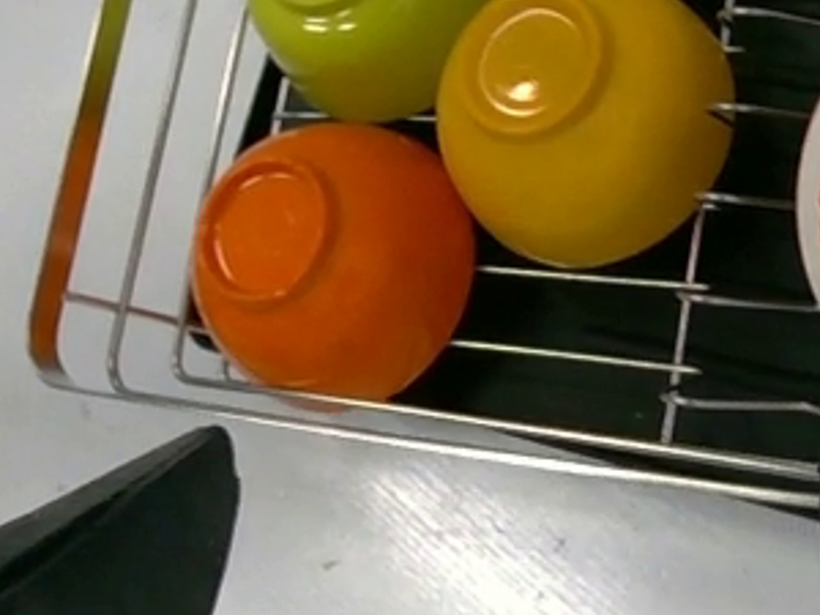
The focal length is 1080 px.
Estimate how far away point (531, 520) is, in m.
0.453
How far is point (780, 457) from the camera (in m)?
0.378
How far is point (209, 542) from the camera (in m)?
0.141
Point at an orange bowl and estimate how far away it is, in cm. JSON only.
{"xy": [334, 239], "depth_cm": 38.1}
